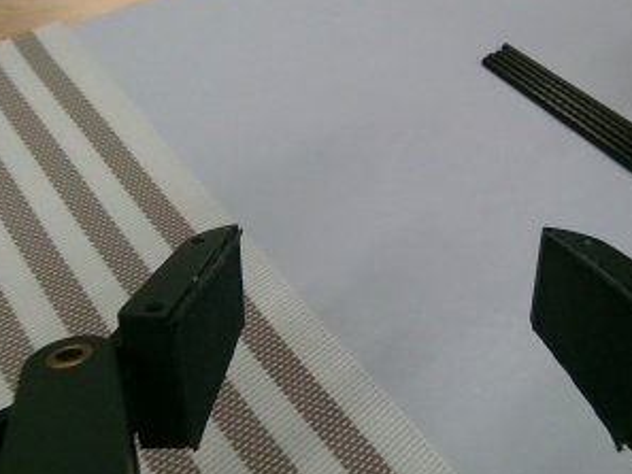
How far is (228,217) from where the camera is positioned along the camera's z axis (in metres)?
0.20

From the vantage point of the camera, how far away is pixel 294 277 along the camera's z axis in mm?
182

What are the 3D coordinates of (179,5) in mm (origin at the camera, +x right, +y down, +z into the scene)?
(-79, -136, 274)

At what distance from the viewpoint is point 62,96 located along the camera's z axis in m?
0.23

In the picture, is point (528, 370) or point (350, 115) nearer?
point (528, 370)

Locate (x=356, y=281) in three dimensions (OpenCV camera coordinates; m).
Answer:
(0.016, 0.017, 0.181)

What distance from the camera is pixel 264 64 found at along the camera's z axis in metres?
0.25

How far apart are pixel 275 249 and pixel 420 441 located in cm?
8.9

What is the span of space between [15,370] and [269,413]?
0.09m

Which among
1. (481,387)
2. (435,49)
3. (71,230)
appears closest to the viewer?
(481,387)

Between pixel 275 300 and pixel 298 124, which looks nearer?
pixel 275 300

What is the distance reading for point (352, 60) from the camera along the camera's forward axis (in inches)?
9.84

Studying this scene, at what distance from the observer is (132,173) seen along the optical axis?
0.21 meters

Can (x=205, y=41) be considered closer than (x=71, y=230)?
No

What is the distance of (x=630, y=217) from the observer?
198 millimetres

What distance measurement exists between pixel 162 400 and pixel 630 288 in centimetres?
7.6

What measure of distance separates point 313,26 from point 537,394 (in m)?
0.22

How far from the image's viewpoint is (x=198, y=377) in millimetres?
79

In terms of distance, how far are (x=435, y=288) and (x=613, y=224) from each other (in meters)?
0.09

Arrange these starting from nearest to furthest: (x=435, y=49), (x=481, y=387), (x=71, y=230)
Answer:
(x=481, y=387) → (x=71, y=230) → (x=435, y=49)

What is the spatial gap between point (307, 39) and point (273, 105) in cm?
5.5

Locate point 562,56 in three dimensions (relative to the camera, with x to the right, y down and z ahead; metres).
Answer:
(0.144, -0.106, 0.257)

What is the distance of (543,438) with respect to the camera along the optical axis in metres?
0.15
